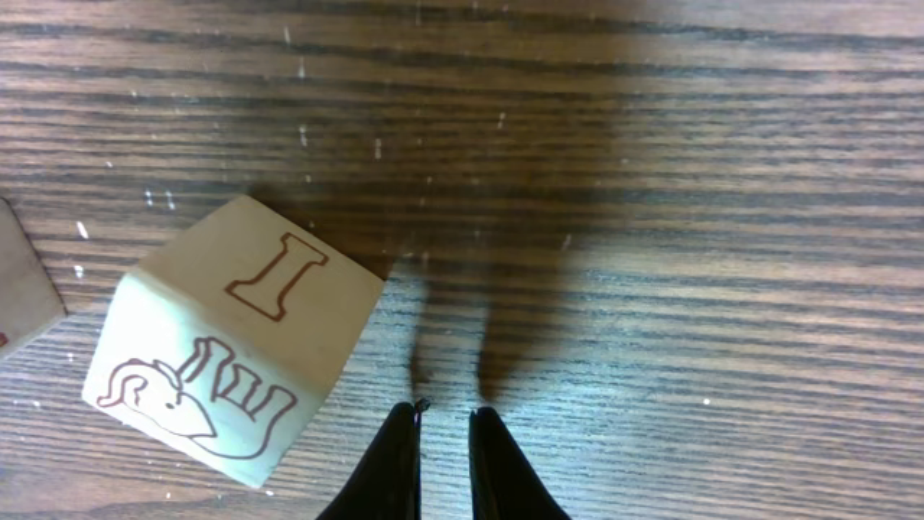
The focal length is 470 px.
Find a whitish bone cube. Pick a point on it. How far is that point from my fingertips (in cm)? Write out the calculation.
Where the fingertips would meet: pixel (456, 430), depth ≈ 9.5 cm
Whitish bone cube: pixel (241, 308), depth ≈ 6.5 cm
Forward = object depth − fingertip depth = 6.5 − 9.5 = -3.0 cm
Right of the fingertips ≈ -3.0 cm
Down from the fingertips ≈ -2.8 cm
Distance = √(forward² + right² + down²) = √((-3.0)² + (-3.0)² + (-2.8)²) = 5.1 cm
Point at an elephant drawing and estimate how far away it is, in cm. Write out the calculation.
Pixel: (210, 389)
Opposite edges: (129, 360), (277, 422)
Size in the image = √((277 − 129)² + (422 − 360)²) = 160 px
True size ≈ 2.2 cm
Depth = focal length × true size ÷ size in the image = 470 × 2.2 ÷ 160 = 6.5 cm
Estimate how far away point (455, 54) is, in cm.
6.9
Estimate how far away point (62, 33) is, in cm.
7.5
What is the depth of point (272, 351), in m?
0.063
